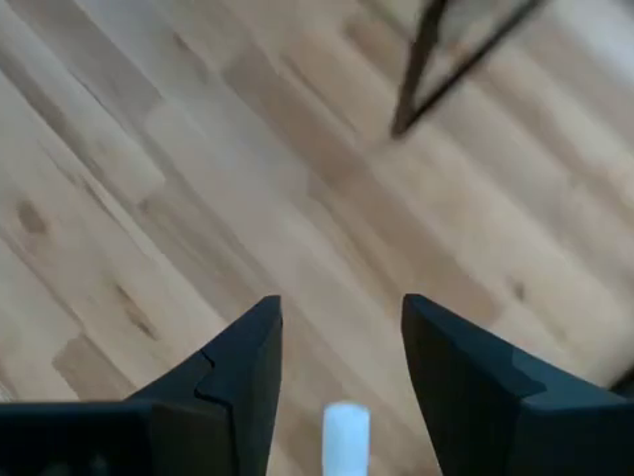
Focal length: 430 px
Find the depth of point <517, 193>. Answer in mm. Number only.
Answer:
327
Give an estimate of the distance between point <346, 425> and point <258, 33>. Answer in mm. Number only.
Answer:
316
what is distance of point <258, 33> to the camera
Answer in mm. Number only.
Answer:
348
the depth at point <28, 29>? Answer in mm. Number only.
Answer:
364
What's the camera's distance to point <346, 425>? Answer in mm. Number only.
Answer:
322
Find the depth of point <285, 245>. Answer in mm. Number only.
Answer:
338
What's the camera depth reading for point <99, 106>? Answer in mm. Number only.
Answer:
355
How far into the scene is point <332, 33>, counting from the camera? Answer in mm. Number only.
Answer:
343
